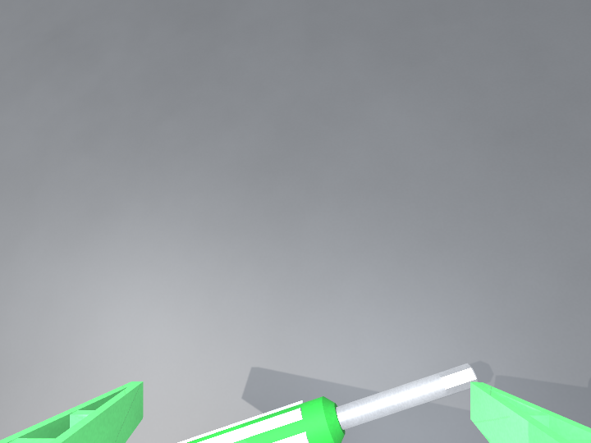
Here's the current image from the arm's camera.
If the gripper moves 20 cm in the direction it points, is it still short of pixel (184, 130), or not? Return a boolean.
false

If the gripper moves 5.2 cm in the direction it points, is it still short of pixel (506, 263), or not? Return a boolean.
false

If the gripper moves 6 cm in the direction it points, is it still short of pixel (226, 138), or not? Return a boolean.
true

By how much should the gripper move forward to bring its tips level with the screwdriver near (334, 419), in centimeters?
0.7 cm

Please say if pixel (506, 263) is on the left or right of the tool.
right

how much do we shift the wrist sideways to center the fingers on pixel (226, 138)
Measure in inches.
left 1.4 in

